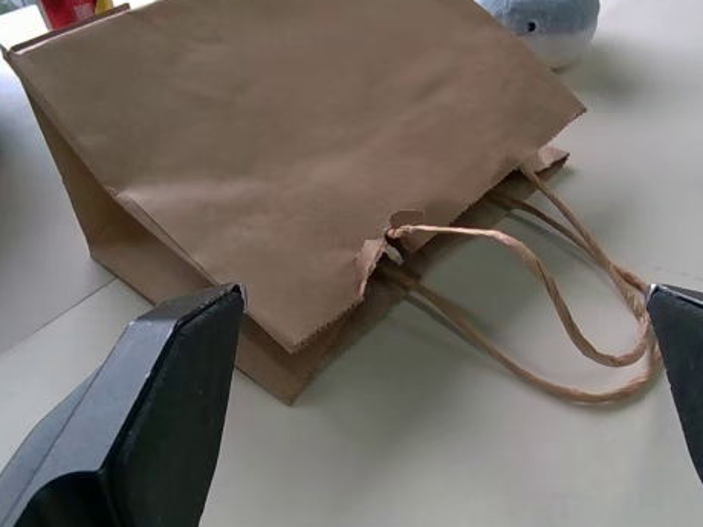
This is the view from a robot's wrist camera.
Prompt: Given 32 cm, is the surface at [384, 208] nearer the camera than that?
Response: yes

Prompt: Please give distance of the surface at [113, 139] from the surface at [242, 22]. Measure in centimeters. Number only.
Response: 8.6

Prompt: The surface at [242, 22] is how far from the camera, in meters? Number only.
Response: 0.273

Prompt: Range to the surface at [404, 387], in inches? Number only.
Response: 8.5

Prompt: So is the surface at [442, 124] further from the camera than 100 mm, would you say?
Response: yes

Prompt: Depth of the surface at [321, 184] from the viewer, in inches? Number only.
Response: 9.5

